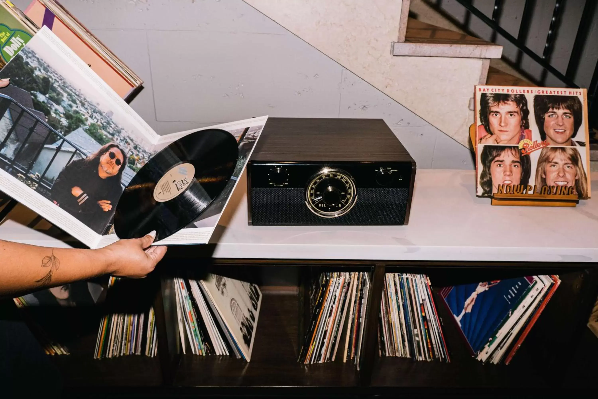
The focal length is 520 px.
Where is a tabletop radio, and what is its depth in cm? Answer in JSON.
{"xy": [329, 174], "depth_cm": 115.2}
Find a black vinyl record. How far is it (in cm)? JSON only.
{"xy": [176, 185], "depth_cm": 109.0}
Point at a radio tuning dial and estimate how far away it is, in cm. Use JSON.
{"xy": [330, 193], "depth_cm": 115.6}
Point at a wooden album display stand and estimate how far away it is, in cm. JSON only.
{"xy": [527, 197], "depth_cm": 132.0}
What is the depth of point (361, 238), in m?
1.19
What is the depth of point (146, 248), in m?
1.01
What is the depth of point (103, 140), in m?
1.17
